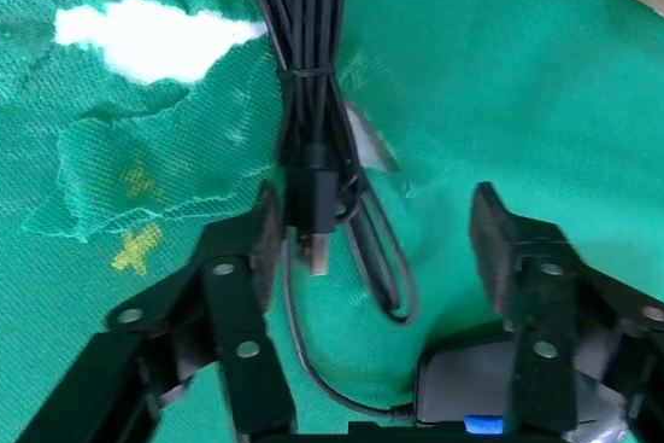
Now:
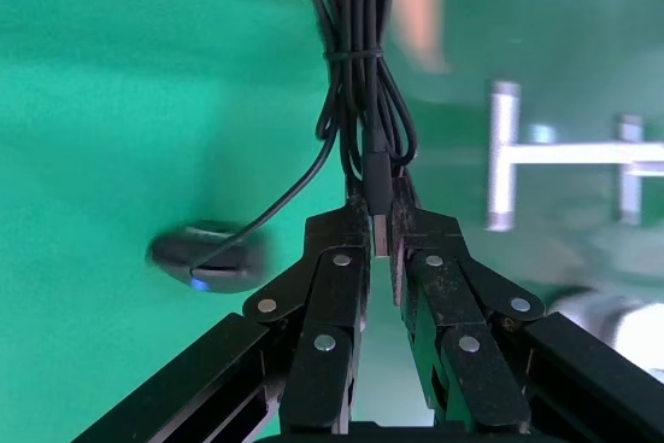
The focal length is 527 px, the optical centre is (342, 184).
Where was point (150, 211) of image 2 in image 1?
hidden
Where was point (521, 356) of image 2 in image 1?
on the gripper
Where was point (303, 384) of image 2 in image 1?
on the gripper
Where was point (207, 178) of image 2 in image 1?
hidden
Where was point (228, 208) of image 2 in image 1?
hidden
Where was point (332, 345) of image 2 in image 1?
on the gripper
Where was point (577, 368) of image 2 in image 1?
on the gripper
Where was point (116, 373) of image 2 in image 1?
out of view
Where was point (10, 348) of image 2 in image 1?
out of view
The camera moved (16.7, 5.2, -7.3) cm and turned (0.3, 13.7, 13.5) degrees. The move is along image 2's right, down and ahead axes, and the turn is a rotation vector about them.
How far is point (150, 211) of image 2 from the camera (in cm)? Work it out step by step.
Same point in image 1: hidden, so can't triangulate
Depth ≈ 30.7 cm
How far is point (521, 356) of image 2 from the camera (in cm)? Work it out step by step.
Same point in image 1: it moves with the camera, so can't triangulate
Depth ≈ 9.7 cm
